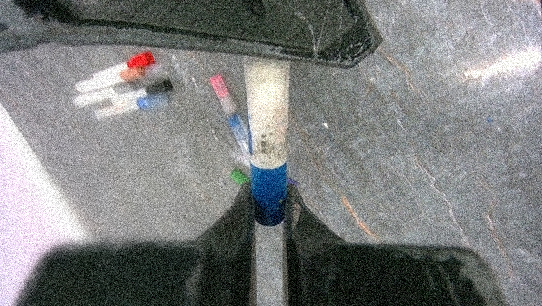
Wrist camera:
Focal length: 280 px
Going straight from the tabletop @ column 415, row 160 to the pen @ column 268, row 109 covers 20.0 cm.
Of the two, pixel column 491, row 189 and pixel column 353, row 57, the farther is pixel column 491, row 189.
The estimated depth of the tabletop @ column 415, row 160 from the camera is 24.6 cm.
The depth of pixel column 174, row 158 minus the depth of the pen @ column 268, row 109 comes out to 27.1 cm.
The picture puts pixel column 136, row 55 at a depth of 30.8 cm.
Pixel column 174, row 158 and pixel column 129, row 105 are 8.6 cm apart.
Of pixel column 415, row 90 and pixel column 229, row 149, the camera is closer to pixel column 415, row 90.
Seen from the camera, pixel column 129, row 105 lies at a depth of 34.3 cm.
